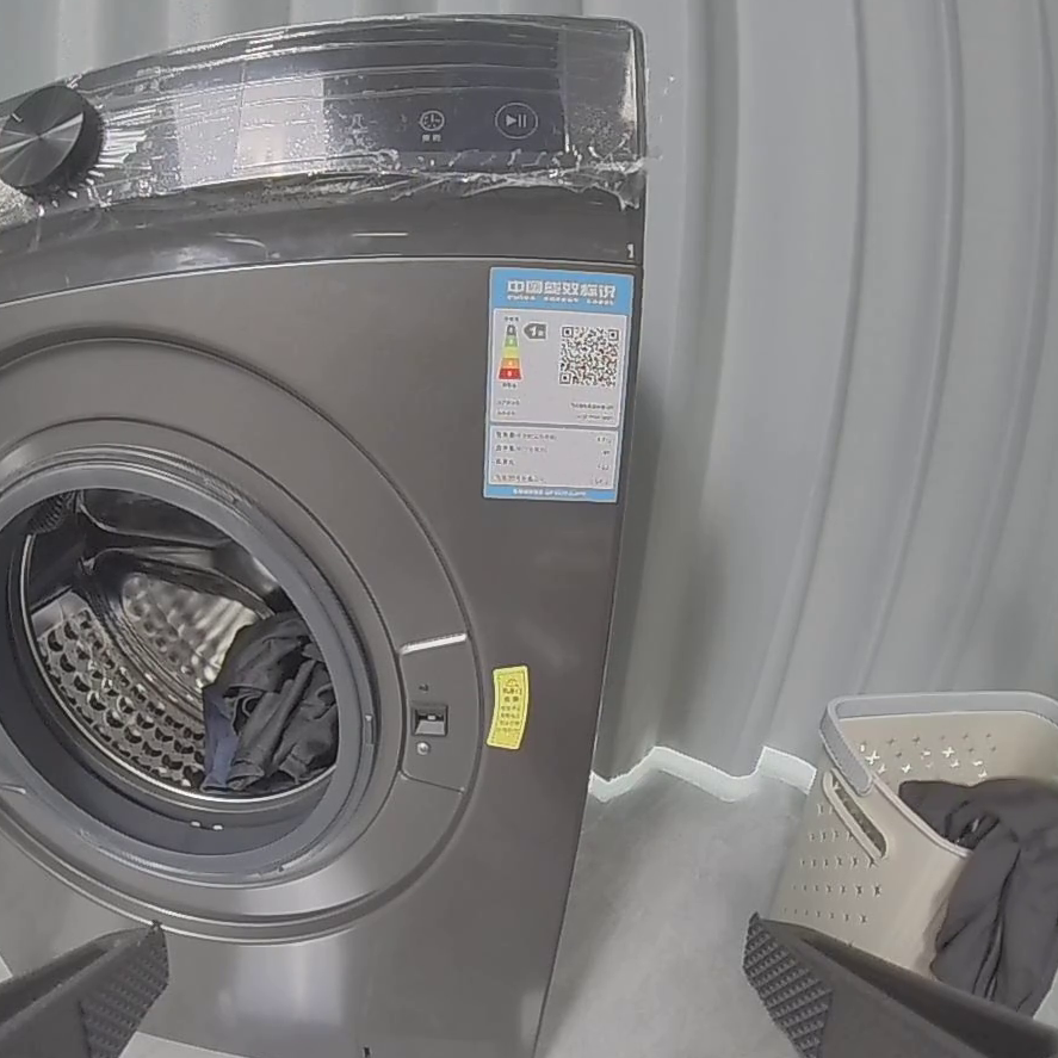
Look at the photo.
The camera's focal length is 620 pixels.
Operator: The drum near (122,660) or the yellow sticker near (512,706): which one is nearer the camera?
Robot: yellow sticker
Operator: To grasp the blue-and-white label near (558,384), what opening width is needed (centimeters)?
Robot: 6.5
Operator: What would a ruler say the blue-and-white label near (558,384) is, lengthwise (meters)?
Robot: 0.109
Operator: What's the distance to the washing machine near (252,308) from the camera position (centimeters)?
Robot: 27.2
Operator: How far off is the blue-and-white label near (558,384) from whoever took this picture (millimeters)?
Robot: 277
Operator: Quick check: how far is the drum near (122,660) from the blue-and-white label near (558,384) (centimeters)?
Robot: 62.9
